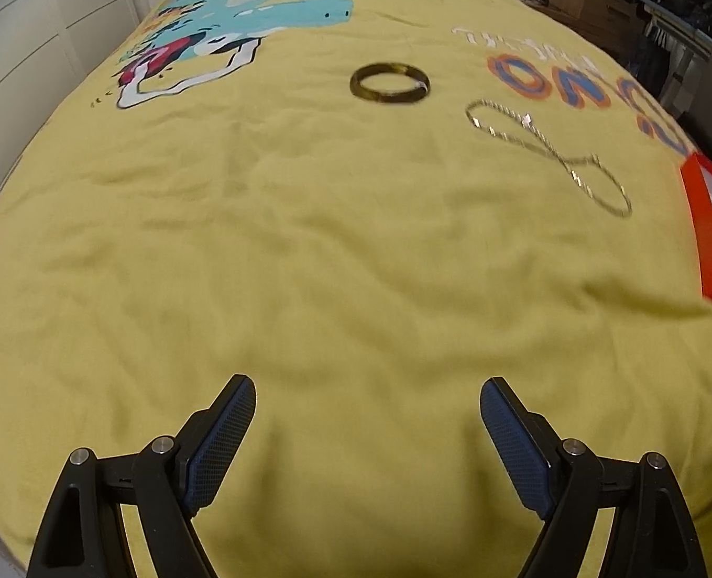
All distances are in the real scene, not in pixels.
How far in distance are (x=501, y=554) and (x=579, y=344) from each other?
0.121 metres

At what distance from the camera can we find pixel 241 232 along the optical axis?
0.638 feet

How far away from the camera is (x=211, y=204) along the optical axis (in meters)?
0.206

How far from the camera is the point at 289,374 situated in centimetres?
15.6

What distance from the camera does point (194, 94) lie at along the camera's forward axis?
0.951 feet

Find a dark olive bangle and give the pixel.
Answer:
(390, 84)

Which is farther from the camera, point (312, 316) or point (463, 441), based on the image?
point (312, 316)

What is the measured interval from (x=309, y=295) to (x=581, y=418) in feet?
0.533

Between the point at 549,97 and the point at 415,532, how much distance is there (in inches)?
15.93

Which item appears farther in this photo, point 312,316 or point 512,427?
point 312,316

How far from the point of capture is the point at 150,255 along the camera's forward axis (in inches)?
7.62

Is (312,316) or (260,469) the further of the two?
(312,316)

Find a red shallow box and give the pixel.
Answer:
[696, 207]

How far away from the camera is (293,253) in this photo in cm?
18.5

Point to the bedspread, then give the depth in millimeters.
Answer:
(307,275), 179 millimeters

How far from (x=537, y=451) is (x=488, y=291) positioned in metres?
0.110

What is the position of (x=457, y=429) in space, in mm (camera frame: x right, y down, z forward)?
(47, 66, 136)

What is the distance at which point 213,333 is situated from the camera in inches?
6.61

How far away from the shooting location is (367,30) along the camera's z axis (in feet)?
1.136

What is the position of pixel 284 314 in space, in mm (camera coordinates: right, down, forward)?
(-38, 14, 170)

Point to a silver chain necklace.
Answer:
(544, 145)
